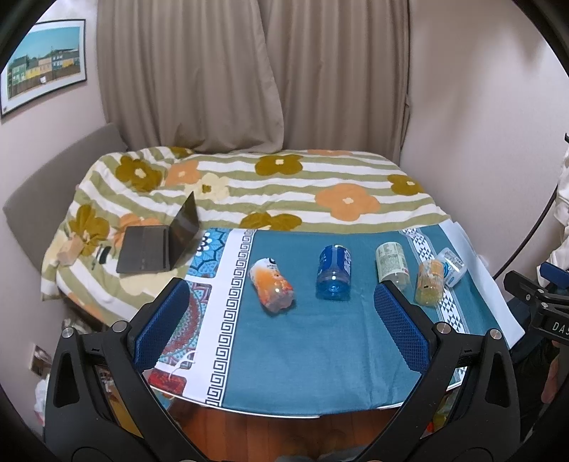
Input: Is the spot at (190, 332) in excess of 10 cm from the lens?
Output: Yes.
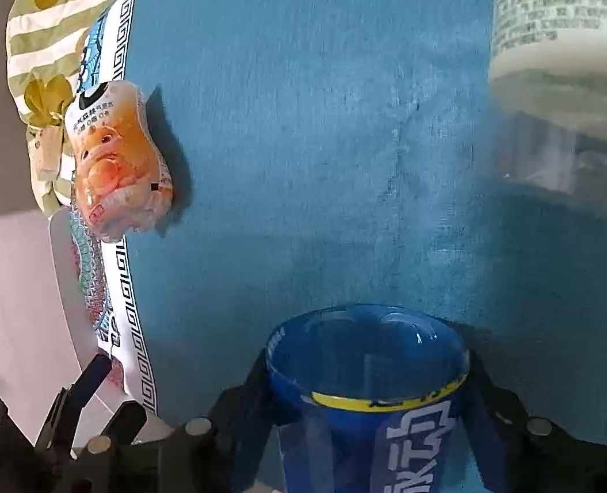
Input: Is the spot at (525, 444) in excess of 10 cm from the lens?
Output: No.
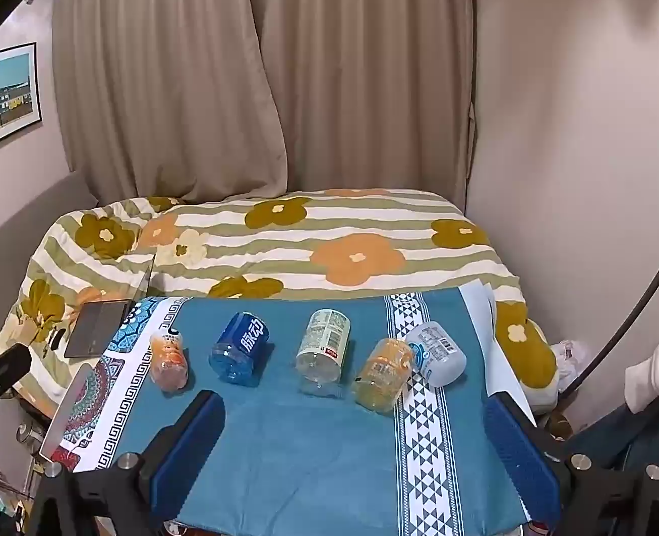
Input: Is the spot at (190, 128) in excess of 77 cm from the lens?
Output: Yes.
